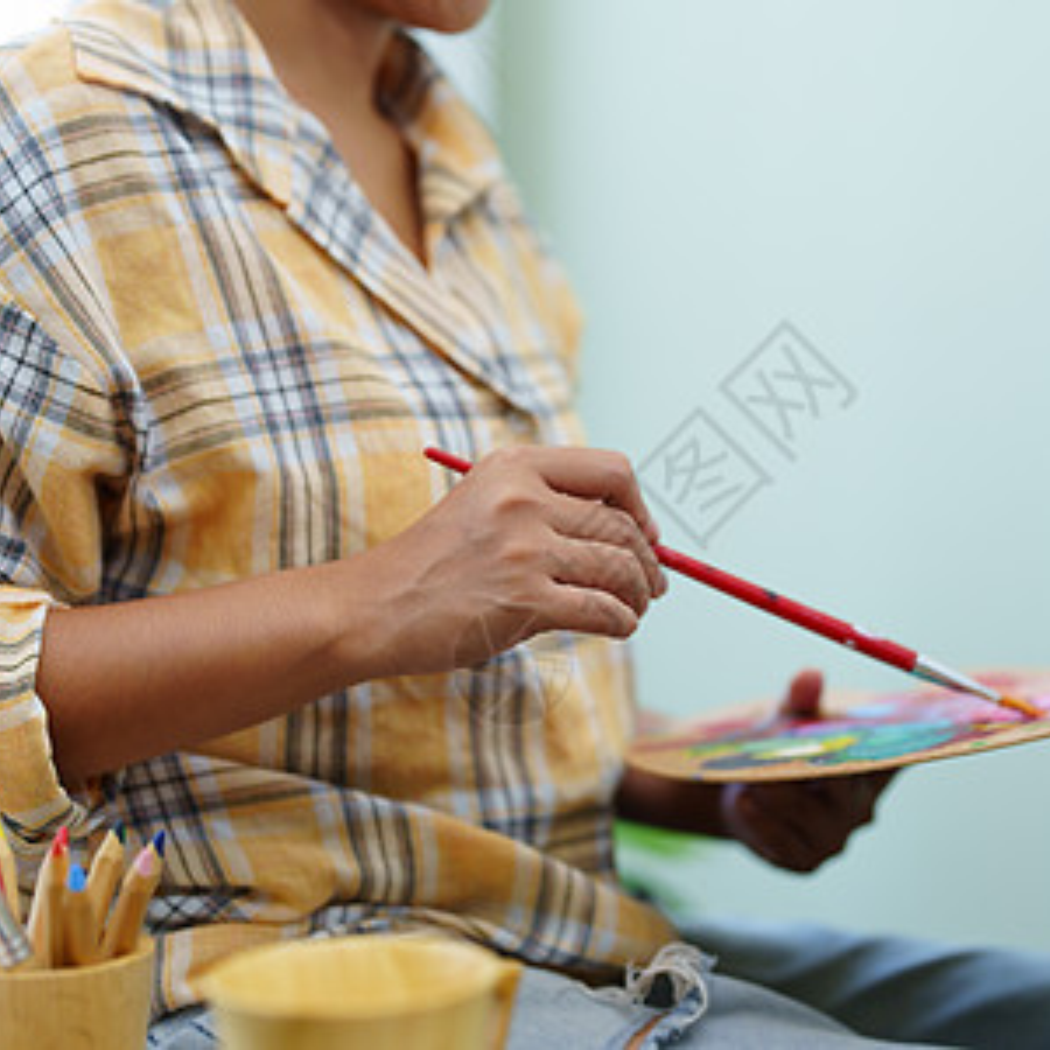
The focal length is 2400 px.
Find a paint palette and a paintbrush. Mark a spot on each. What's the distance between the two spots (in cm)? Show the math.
Paint palette: at (880, 729), depth ≈ 101.2 cm
Paintbrush: at (803, 617), depth ≈ 94.9 cm
Offset across the image ≈ 6.2 cm
Depth offset = 101.2 − 94.9 = 6.3 cm
Straight-line distance = √(offset across the image² + depth offset²) = √(6.2² + 6.3²) = 8.8 cm
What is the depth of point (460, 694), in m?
1.015
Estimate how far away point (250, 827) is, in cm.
95.6
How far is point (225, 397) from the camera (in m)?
0.954
